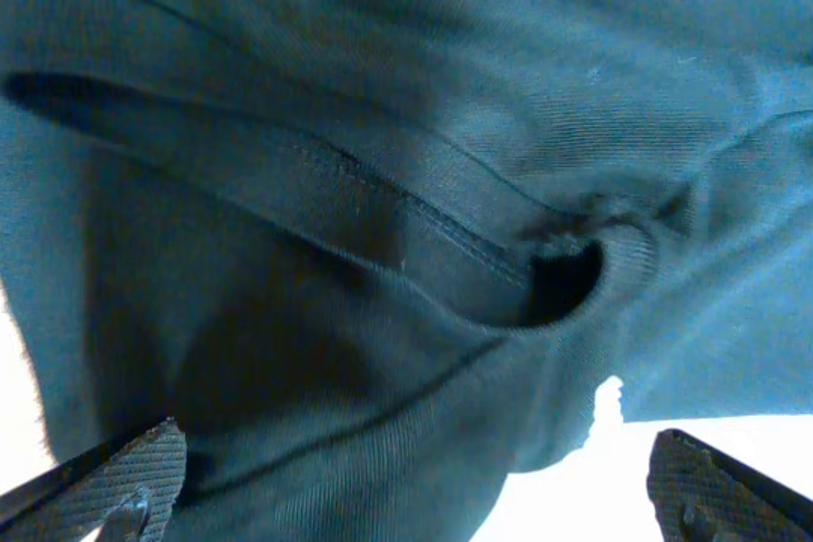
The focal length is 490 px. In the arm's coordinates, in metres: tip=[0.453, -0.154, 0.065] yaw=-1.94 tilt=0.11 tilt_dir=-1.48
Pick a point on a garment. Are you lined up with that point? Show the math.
Garment: at (366, 217)
Where the gripper would land: (397, 301)
Gap right in the image ≈ -0.008 m
Gap up in the image ≈ 0.027 m
Image right, in the arm's axes = (cos(yaw), sin(yaw)) = (cos(-1.94), sin(-1.94)) = (-0.361, -0.933)
Image up, in the arm's axes = (-sin(yaw), cos(yaw)) = (0.933, -0.361)
Move = gap right * image right + gap up * image up = -0.008 * (-0.361, -0.933) + 0.027 * (0.933, -0.361) = (0.028, -0.002) m
Target = tip + move = (0.453, -0.154) + (0.028, -0.002) = (0.481, -0.156) m
Length of the move = sqrt(0.028^2 + (-0.002)^2) = 0.028 m
Lined up (within 0.02 m)? 0.028 >= 0.02, so no
